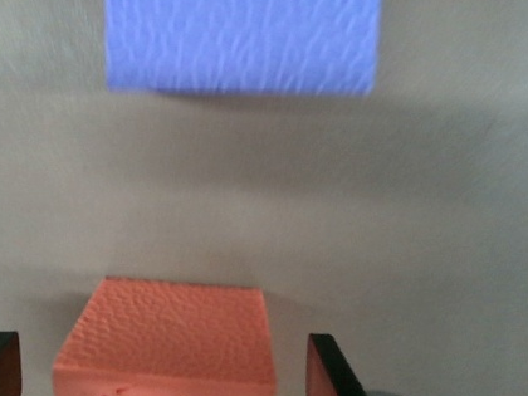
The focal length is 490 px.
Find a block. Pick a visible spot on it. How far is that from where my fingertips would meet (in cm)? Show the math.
Where the fingertips would meet: pixel (163, 361), depth ≈ 16.4 cm
Block: pixel (166, 380), depth ≈ 11.9 cm
Ahead = object depth − fingertip depth = 11.9 − 16.4 = -4.5 cm
Right of the fingertips ≈ 0.4 cm
Down from the fingertips ≈ -1.3 cm
Total distance = √(ahead² + right² + down²) = √((-4.5)² + 0.4² + (-1.3)²) = 4.7 cm
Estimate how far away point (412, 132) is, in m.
0.17
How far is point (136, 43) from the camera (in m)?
0.11
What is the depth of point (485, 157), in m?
0.17
